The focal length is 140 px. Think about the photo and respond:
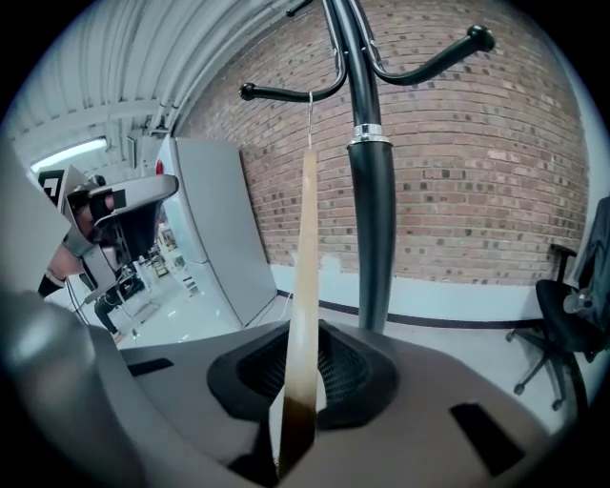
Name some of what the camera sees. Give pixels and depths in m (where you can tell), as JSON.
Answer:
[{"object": "hanger", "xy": [303, 285]}, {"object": "pole", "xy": [373, 210], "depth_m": 0.149}]

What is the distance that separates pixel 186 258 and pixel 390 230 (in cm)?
138.5

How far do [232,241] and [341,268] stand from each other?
842mm

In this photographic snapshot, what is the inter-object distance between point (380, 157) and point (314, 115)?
0.884 m

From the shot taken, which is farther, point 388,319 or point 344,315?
point 344,315

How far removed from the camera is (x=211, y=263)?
868 mm

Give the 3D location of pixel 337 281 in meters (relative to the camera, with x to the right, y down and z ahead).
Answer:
(0.247, 0.276, 1.081)

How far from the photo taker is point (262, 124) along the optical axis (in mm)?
855

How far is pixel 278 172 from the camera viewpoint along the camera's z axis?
0.963 meters

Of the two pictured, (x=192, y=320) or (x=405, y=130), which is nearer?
(x=405, y=130)

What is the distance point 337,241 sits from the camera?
95.5 centimetres

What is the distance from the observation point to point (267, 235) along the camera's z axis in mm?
1288

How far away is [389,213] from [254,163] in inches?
47.49

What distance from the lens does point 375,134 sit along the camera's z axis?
0.382ft

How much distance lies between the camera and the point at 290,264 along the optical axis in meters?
1.291

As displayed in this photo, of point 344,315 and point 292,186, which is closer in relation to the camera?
point 292,186

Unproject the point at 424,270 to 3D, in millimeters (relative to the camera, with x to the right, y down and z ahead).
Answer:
(715, 146, 718)

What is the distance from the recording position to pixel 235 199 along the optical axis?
1.027 m
